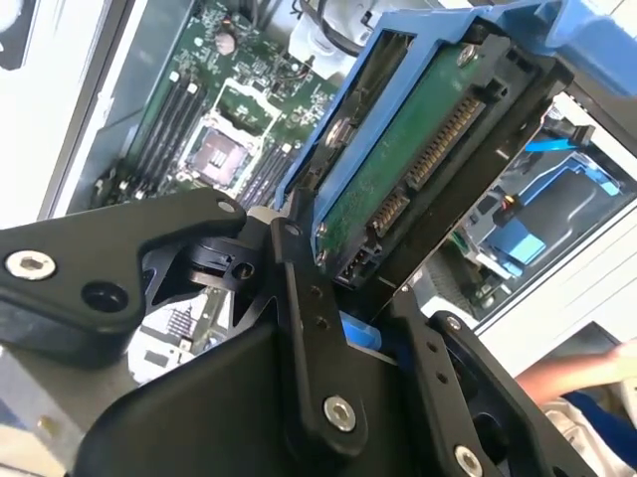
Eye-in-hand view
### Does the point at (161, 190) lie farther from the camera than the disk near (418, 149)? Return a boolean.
true

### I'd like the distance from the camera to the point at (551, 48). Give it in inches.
I'd estimate 3.0 inches.

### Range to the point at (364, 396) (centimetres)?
About 7.8 centimetres.

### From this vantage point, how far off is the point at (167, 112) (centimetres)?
I'd estimate 43.4 centimetres.

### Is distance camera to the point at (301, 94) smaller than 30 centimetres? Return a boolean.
false

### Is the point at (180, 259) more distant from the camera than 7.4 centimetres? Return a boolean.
true

